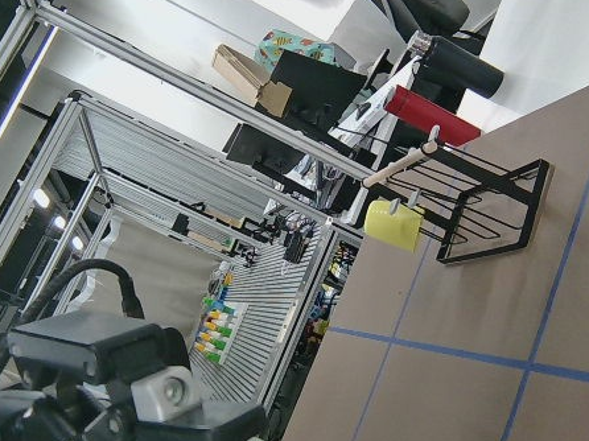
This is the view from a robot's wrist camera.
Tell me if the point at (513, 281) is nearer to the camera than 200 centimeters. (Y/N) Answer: Y.
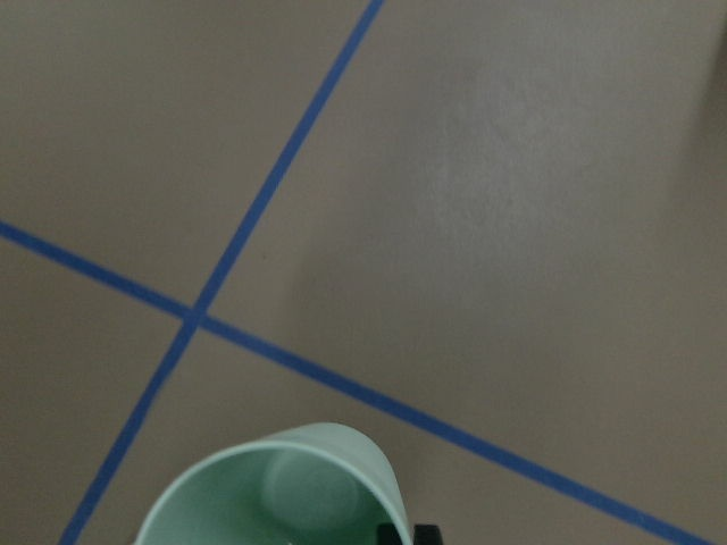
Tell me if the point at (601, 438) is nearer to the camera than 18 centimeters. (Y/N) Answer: N.
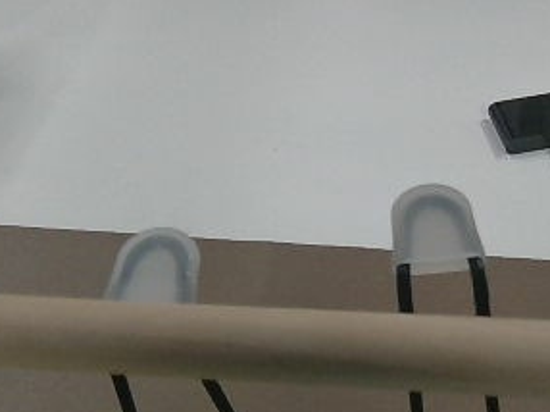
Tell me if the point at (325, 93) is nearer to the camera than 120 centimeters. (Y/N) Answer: Y.
